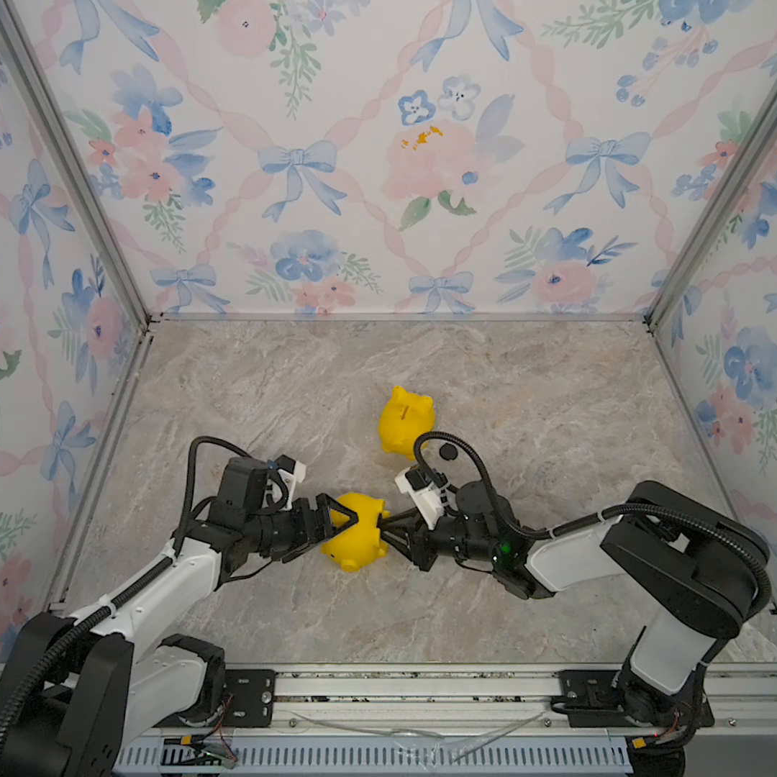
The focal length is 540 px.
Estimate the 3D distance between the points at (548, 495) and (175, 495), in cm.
66.6
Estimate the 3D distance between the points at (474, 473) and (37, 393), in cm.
76.6
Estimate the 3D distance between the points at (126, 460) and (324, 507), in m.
0.465
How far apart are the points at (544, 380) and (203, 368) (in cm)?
72.1
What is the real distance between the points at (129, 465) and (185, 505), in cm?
42.8
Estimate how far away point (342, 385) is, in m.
1.116
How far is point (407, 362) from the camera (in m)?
1.158
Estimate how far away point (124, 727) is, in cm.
45.5
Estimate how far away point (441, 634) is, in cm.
81.8
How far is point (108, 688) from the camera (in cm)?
41.6
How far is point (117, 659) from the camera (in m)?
0.425
